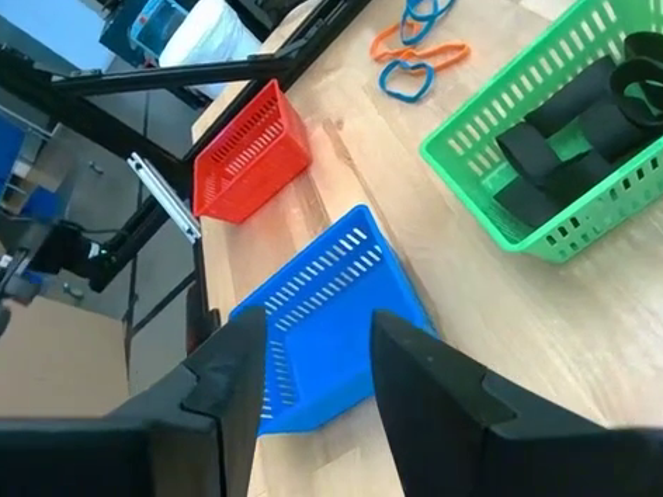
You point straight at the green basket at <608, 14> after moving 19 cm to the right and 9 cm up.
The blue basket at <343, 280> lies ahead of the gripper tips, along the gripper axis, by 24 cm.
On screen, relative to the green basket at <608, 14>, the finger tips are lower.
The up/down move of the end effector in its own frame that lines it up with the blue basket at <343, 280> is 10 cm down.
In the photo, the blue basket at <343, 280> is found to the right of the gripper.
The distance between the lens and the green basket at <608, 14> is 27 cm.
